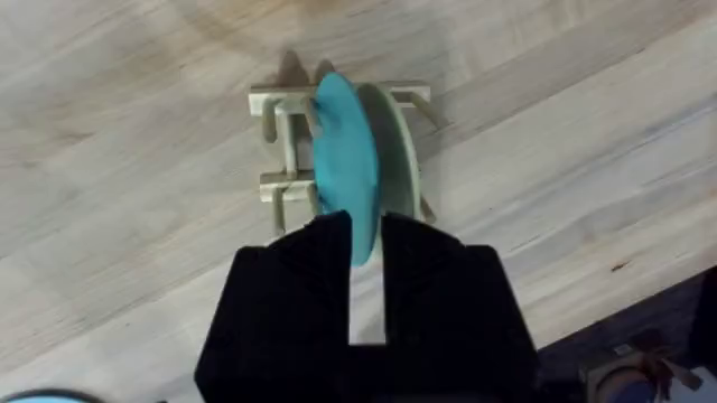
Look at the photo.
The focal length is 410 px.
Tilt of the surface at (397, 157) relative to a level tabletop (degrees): 76°
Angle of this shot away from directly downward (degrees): 32°
